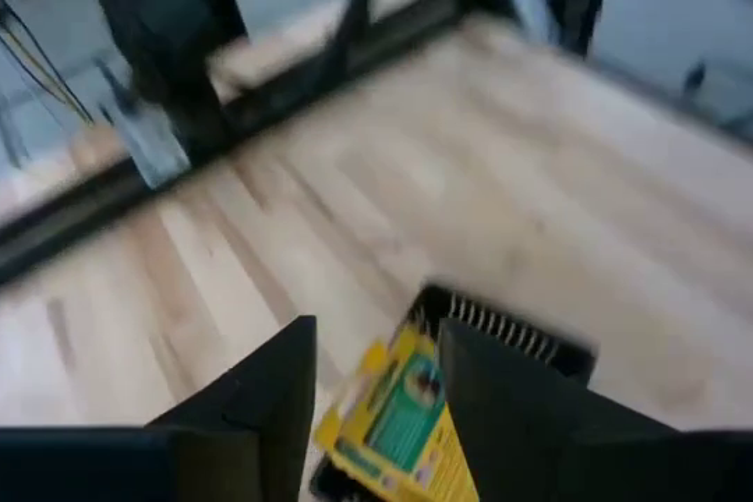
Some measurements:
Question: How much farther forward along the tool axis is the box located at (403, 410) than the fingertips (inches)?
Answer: approx. 4.7 inches

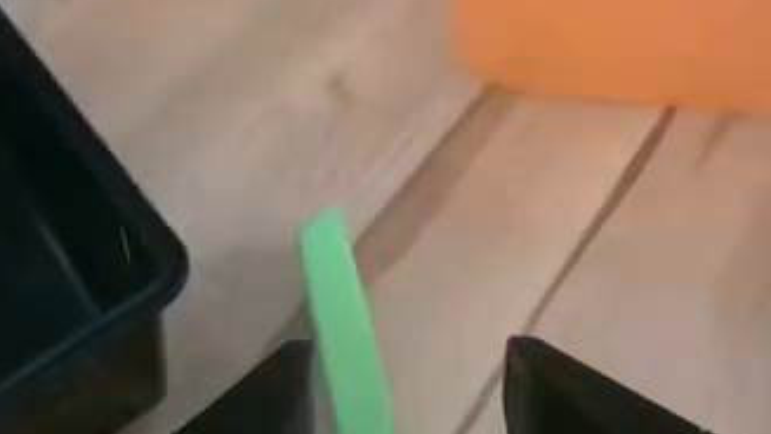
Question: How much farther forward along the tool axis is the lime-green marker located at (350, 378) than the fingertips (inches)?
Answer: approx. 1.1 inches

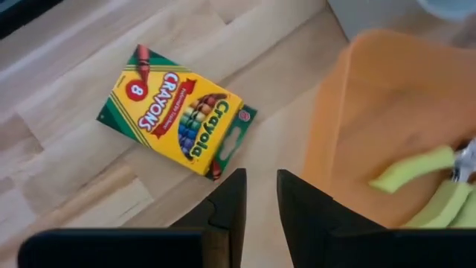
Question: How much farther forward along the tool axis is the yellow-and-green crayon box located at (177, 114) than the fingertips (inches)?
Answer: approx. 3.6 inches

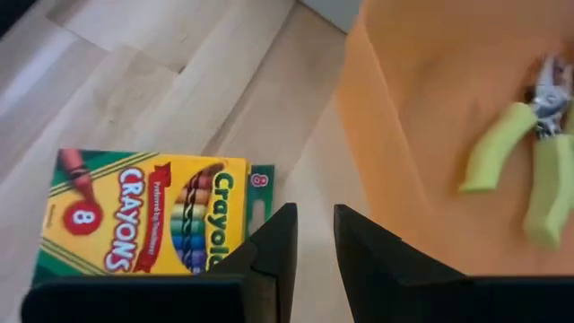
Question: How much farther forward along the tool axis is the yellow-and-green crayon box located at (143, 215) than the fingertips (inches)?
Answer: approx. 1.2 inches

